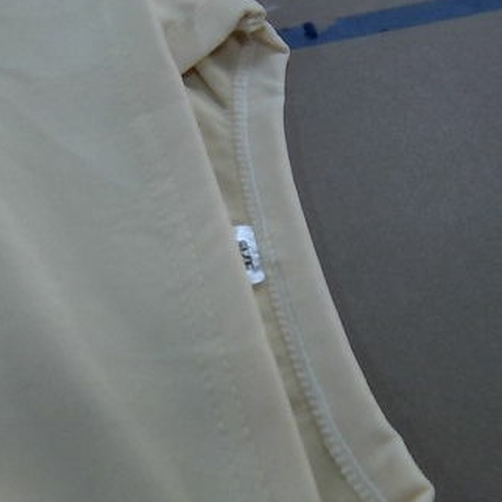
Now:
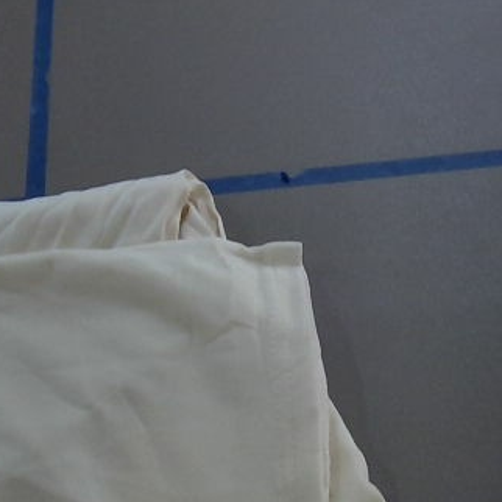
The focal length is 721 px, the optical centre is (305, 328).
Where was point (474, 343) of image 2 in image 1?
out of view
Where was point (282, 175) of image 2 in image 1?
[308, 28]
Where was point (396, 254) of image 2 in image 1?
out of view
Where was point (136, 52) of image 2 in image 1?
out of view
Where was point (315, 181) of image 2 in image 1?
[360, 30]
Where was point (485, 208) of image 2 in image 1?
out of view
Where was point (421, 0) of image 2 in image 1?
out of view
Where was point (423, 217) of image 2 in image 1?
out of view
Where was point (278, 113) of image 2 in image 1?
out of view
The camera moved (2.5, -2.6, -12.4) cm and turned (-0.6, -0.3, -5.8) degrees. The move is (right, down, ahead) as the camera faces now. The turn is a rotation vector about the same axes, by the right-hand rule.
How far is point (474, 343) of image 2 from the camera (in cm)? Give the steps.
Match in image 1: out of view, so can't triangulate
Estimated depth ≈ 32.6 cm
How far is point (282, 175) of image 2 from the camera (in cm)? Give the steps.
Match in image 1: (308, 28)
Lens distortion: small
With the camera's turn undone = (308, 28) rotated by (0.6, 0.3, 5.8) degrees = (343, 21)
Disparity in y = 21 − 175 = -154 px
Pixels from centre = 21 − 328 = -307 px
Depth = (focal length × move down − pixels from centre × move ahead) / disparity = (721 × (-2.6) − (-307) × (-12.4)) / (-154) = (-1874.6 − 3806.8) / (-154) = -5681.4 / (-154) = 36.9 cm
